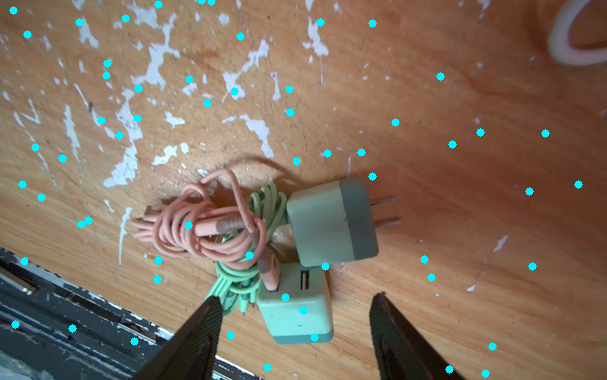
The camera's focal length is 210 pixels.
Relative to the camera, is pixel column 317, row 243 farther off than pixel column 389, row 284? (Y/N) N
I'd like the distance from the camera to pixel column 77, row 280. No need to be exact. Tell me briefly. About 18 cm.
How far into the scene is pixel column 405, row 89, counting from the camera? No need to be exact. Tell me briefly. 12 cm.
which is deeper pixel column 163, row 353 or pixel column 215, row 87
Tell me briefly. It's pixel column 215, row 87.
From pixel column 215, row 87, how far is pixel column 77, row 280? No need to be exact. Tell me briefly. Close to 20 cm.
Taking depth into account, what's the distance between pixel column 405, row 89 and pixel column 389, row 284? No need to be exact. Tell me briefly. About 12 cm apart.
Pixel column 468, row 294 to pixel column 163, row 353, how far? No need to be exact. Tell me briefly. approx 18 cm
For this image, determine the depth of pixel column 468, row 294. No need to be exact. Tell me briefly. Roughly 14 cm from the viewpoint.
